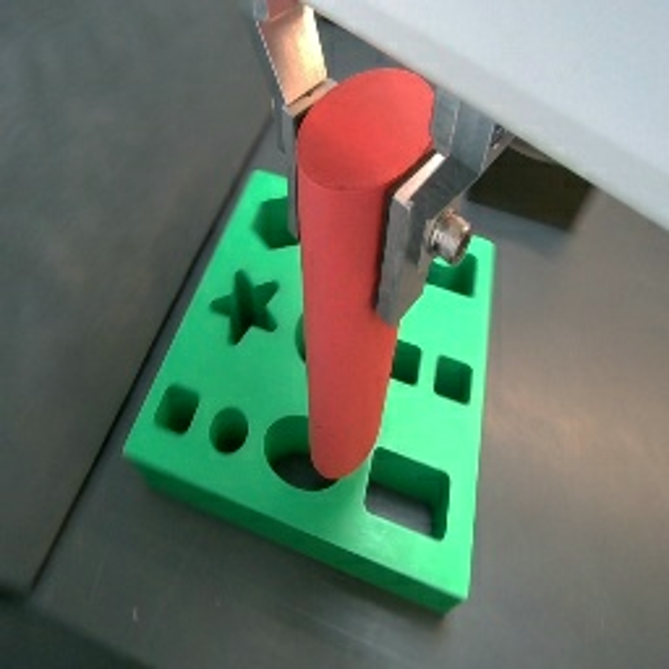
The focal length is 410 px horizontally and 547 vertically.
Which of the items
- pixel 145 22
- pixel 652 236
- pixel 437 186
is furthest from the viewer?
pixel 652 236

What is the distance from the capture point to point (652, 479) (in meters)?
0.33

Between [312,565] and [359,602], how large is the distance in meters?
0.04

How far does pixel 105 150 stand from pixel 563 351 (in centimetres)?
43.2

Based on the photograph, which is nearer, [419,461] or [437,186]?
[437,186]

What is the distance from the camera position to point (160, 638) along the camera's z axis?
270 mm

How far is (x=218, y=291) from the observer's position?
1.096ft

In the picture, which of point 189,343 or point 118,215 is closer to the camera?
point 189,343

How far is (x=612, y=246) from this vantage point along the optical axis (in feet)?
1.44

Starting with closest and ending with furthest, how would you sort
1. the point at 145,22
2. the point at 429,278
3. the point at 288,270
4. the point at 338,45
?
the point at 288,270 < the point at 429,278 < the point at 145,22 < the point at 338,45

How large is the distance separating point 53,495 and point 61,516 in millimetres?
13

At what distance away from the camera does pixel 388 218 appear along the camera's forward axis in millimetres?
120

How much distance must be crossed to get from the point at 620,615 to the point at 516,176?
0.31m

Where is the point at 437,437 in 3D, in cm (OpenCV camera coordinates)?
(7.7, 5.2, 28.4)

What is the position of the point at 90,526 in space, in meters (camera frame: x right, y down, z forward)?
(-0.175, 0.105, 0.299)

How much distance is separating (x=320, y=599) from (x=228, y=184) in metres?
0.33

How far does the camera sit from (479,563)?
297 mm

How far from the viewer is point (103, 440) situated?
32.2cm

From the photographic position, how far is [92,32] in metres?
0.35

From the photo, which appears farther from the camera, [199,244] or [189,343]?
[199,244]

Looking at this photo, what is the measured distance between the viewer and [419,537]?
0.26 metres

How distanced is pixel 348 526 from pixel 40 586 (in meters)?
0.22

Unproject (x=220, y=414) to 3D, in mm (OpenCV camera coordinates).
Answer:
(-75, 41, 290)
